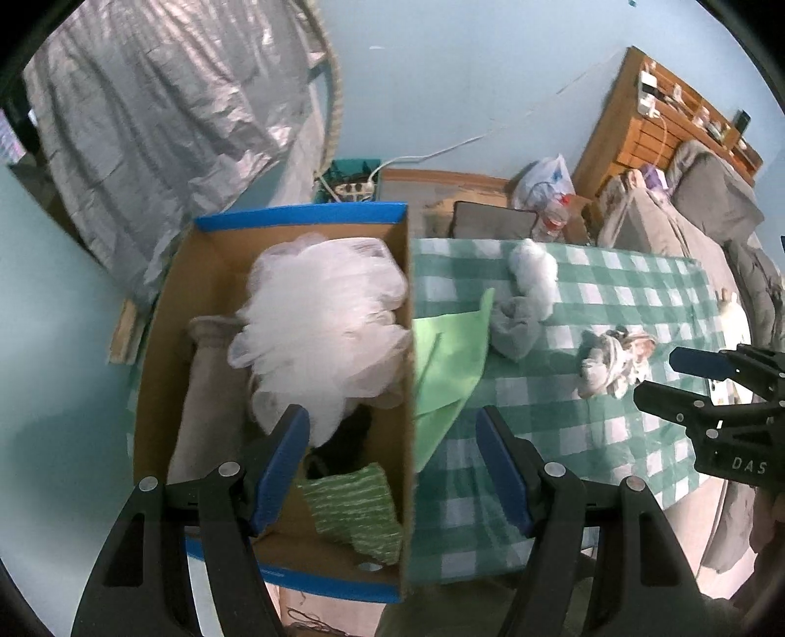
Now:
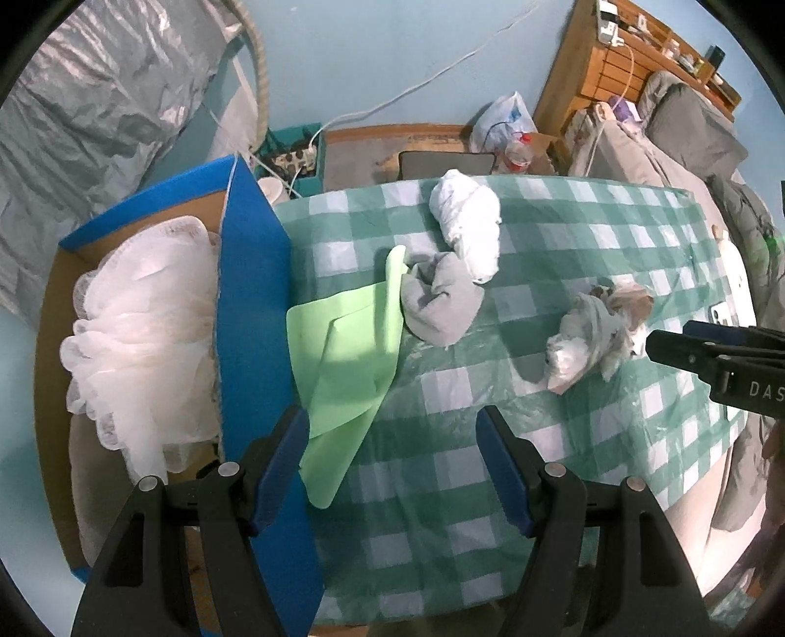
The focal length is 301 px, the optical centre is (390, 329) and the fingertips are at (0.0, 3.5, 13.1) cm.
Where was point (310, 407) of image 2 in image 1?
[418, 392]
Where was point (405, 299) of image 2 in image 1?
[493, 325]
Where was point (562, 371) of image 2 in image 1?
[590, 382]
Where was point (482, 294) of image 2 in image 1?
[540, 328]
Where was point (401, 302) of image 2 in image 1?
[490, 326]
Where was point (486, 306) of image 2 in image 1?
[541, 338]
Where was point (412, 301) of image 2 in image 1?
[499, 327]
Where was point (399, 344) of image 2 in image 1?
[485, 356]
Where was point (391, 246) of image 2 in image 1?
[483, 287]
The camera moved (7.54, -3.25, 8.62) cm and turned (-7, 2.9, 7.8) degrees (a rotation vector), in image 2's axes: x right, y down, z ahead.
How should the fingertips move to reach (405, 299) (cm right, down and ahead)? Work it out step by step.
Match in image 1: (493, 325)
Lens distortion: too large to triangulate
Estimated depth ≈ 20.3 cm
Right of the camera = (x − centre x) × depth / focal length = (405 − 390) × 20.3 / 301 = 1.0 cm
Down from the camera = (y − centre y) × depth / focal length = (299 − 329) × 20.3 / 301 = -2.0 cm
Offset = (right, down, depth) − fingertips = (1.0, -2.0, 20.3) − (0.0, 3.5, 13.1) = (1.0, -5.5, 7.2) cm
Would closing now pinch that exact spot? no
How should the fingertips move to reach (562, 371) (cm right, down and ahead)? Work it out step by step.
Match in image 1: (590, 382)
Lens distortion: noticeable, but triangulation still works here
Corrected for the turn = (590, 382) rotated by (7, -2.9, -7.8) degrees = (570, 318)
Parallax in y = 318 − 371 = -53 px
Pixels from centre = 318 − 329 = -11 px
Depth = (focal length × move down − pixels from centre × move ahead) / parallax = (301 × (-3.25) − (-11) × 8.62) / (-53) = (-978.25 − (-94.82)) / (-53) = -883.43 / (-53) = 16.7 cm
Right of the camera ≈ 10.9 cm
Down from the camera ≈ 2.7 cm
Offset = (right, down, depth) − fingertips = (10.9, 2.7, 16.7) − (0.0, 3.5, 13.1) = (10.9, -0.8, 3.6) cm
Would closing now pinch that exact spot? no
